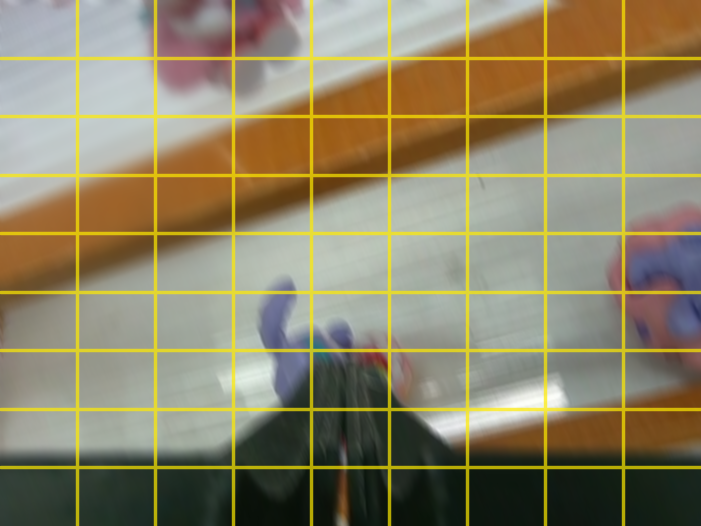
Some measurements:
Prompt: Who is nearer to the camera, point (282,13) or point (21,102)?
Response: Looks like point (282,13).

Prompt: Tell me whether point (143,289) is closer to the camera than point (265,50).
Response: no

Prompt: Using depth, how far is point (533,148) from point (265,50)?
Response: The distance is about 188 millimeters.

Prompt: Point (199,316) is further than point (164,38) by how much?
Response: Something like 175 millimeters.

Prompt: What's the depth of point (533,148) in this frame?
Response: Approximately 269 millimeters.

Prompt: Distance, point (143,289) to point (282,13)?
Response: roughly 230 millimeters

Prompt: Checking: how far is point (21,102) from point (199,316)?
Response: 152 millimeters

